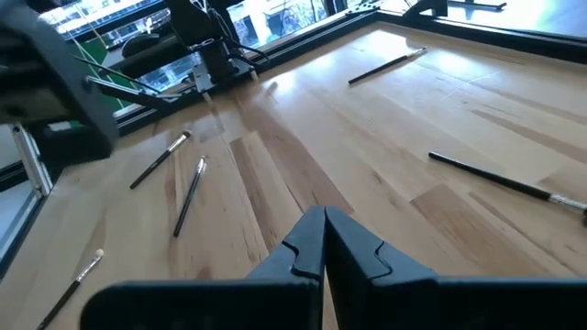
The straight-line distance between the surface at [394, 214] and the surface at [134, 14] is 131 in.
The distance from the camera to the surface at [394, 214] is 10 in.
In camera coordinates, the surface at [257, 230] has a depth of 12 in.
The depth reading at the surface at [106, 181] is 19 in.
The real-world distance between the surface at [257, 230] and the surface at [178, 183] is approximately 7 in.
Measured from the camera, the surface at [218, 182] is 15 in away.
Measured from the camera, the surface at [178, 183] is 16 in away.
